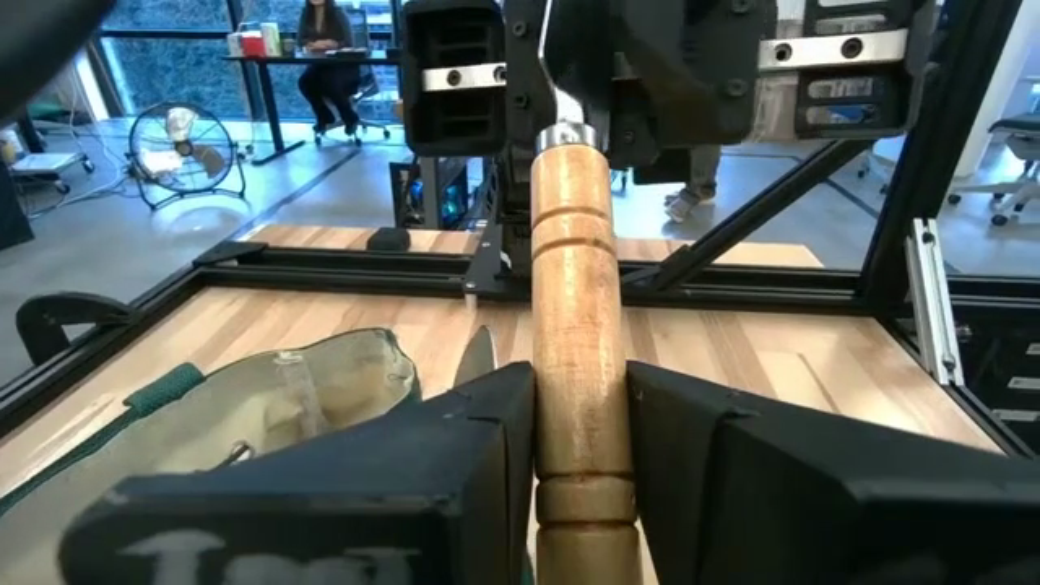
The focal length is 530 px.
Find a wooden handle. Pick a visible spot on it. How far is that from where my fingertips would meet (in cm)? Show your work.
Where the fingertips would meet: at (572, 390), depth: about 11.0 cm
Wooden handle: at (587, 489), depth: about 8.1 cm
Forward = object depth - fingertip depth = 8.1 - 11.0 = -2.9 cm
Right of the fingertips: about 0.0 cm
Down from the fingertips: about 1.0 cm
Distance = sqrt(forward^2 + right^2 + down^2) = sqrt((-2.9)^2 + 0.0^2 + 1.0^2) = 3.1 cm
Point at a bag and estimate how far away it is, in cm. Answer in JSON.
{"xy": [197, 423], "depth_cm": 20.9}
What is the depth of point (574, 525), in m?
0.080
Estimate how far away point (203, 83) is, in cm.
429.1
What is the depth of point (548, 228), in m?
0.100
